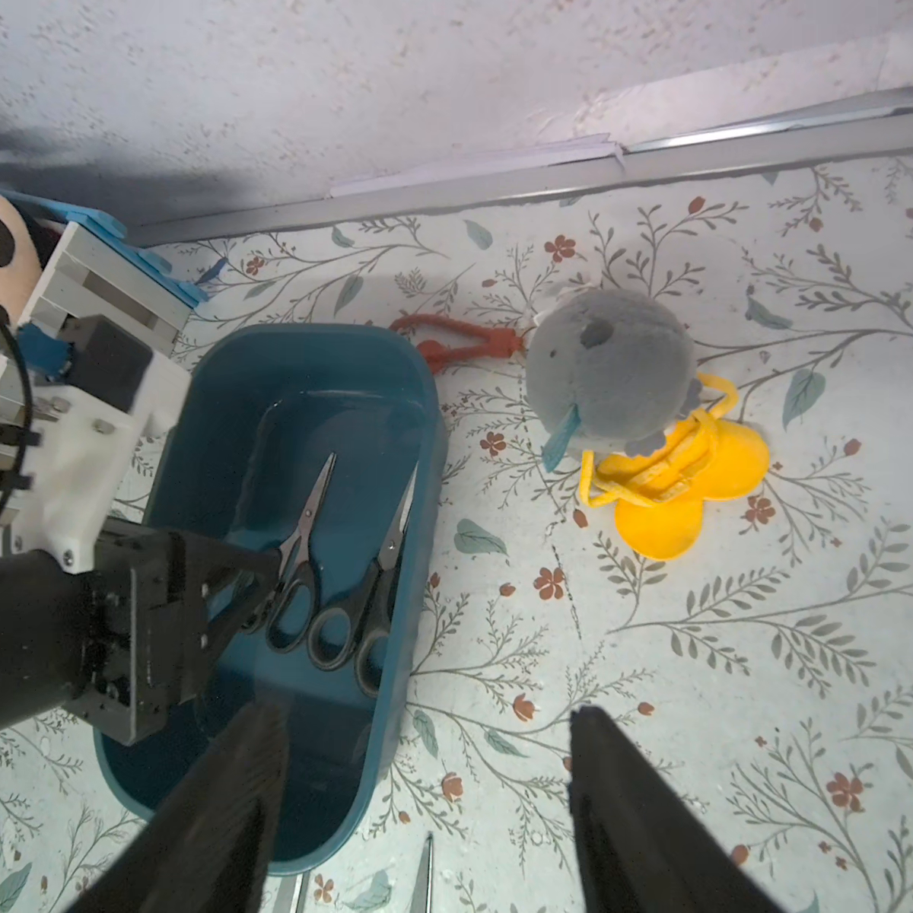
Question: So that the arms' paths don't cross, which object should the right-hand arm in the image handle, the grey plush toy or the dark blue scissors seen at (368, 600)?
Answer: the grey plush toy

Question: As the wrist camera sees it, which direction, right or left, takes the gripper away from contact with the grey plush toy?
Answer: left

